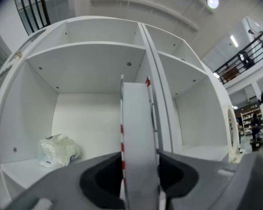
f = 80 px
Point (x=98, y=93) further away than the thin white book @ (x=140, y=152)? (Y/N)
Y

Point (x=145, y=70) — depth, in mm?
Approximately 181 mm

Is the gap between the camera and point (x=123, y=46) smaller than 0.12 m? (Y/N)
N

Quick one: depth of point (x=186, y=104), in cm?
Approximately 34.6 cm

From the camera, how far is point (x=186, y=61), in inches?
Approximately 13.2 in

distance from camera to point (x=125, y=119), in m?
Approximately 0.094 m

